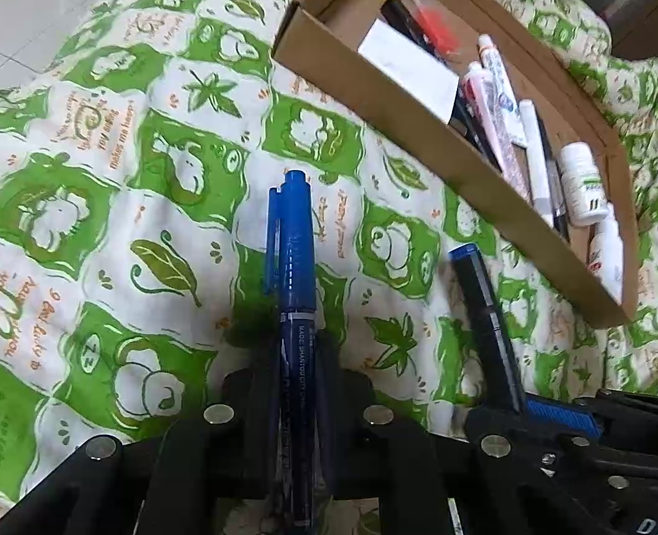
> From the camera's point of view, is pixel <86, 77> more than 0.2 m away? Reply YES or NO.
NO
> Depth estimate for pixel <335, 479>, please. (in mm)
67
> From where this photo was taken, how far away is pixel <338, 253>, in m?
0.148
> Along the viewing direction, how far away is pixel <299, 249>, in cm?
11.7
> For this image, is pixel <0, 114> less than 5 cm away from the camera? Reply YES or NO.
NO
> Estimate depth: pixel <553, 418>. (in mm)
136
